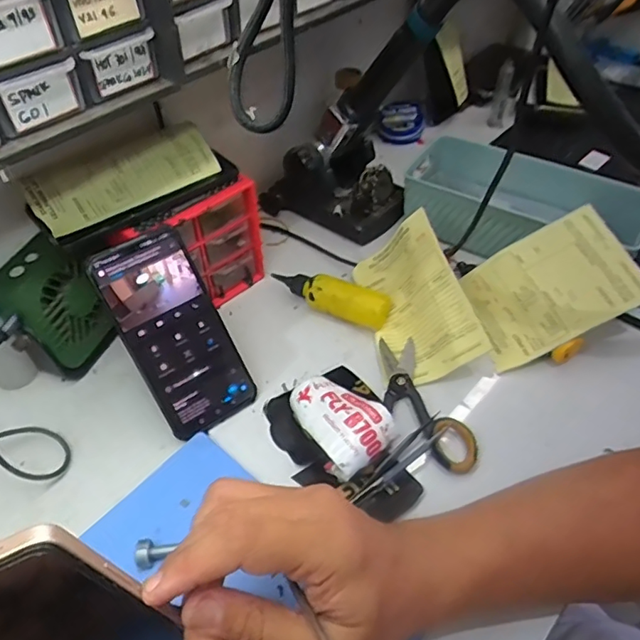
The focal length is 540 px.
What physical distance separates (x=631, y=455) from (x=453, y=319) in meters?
0.170

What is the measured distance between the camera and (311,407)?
0.427m

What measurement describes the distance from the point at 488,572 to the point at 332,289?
28.6cm

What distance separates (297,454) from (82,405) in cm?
19.5

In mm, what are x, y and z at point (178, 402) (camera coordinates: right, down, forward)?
(-116, 67, 440)

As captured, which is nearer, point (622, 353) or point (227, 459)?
point (227, 459)

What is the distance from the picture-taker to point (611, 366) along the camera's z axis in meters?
0.491

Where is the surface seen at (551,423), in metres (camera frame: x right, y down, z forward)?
(0.201, 0.090, 0.469)

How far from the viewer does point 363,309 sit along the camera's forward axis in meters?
0.510

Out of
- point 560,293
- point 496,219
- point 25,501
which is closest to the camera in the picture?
point 25,501

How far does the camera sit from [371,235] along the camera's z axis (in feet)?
1.989

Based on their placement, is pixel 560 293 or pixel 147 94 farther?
pixel 560 293

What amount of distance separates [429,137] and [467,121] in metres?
0.115

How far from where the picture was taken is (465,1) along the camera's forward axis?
753mm

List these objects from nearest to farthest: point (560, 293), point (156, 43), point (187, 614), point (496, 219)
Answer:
1. point (187, 614)
2. point (156, 43)
3. point (560, 293)
4. point (496, 219)

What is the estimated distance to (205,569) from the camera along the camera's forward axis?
0.234 m

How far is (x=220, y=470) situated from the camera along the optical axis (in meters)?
0.424

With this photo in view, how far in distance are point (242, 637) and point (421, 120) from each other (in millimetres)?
703

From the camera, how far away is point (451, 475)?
0.421 metres

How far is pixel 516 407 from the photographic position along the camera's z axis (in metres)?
0.469

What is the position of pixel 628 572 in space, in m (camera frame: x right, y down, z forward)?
(0.188, 0.154, 0.328)

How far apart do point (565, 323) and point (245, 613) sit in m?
0.369
